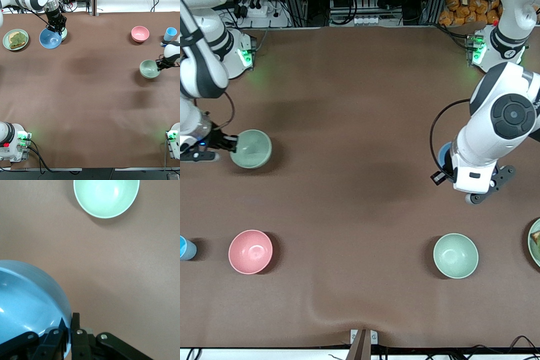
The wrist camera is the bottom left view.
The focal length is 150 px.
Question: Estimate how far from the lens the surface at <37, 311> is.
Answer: 18.3 centimeters.

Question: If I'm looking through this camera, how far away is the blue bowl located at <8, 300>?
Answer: 17.1 centimeters.

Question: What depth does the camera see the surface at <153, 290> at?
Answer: 42.7 centimeters.

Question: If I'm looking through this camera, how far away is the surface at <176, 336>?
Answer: 47.3 centimeters.

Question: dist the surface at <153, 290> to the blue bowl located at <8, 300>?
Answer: 38.1 centimeters.

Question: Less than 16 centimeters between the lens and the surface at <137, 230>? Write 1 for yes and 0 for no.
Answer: 0

